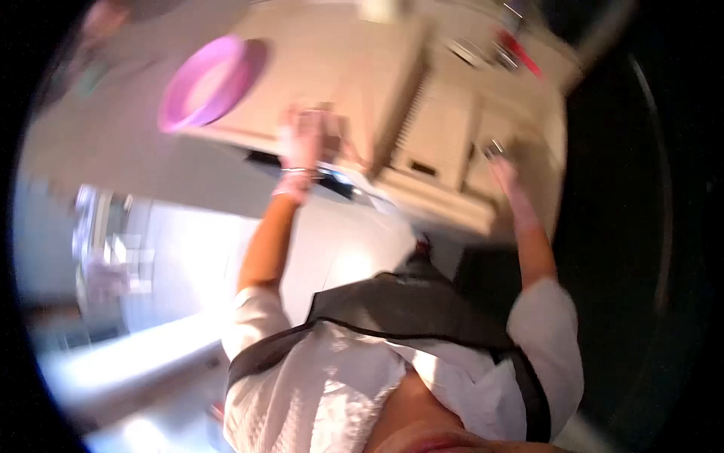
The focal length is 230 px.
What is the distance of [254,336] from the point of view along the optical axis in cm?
21.9

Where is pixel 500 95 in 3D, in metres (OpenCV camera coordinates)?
(0.532, -0.537, 0.712)

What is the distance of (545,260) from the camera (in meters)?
0.337

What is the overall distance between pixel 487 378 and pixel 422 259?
118.5 cm

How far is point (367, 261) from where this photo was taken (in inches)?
55.80

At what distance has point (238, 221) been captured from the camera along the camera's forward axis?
109.2cm

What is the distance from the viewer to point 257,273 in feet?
1.002

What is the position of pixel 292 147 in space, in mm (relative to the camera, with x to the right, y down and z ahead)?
(-137, -144, 378)

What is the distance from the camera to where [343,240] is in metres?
1.418

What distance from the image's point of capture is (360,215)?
142.2cm

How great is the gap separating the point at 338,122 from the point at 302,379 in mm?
466

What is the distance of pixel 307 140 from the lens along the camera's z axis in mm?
377

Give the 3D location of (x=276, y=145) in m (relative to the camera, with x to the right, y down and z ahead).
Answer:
(-0.179, -0.161, 0.403)

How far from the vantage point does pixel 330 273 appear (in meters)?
1.426
